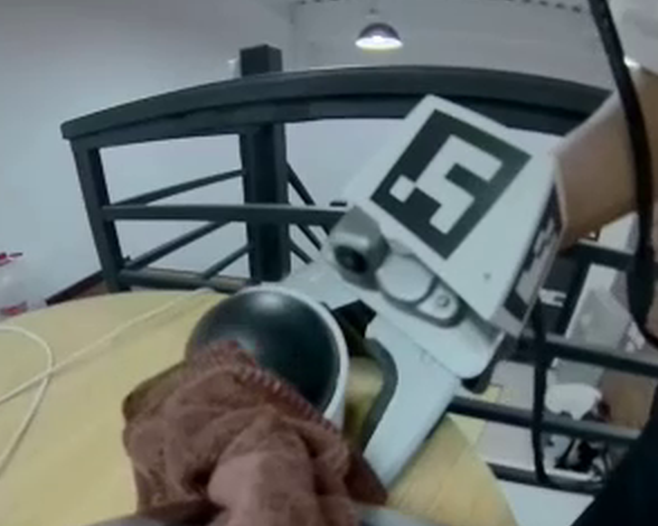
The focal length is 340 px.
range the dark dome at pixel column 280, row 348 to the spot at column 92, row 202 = 787 millimetres
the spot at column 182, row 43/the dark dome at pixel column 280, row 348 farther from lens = the spot at column 182, row 43
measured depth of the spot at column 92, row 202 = 685 millimetres
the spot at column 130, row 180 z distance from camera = 2037 millimetres
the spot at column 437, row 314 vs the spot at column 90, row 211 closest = the spot at column 437, row 314
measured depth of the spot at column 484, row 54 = 4306 millimetres
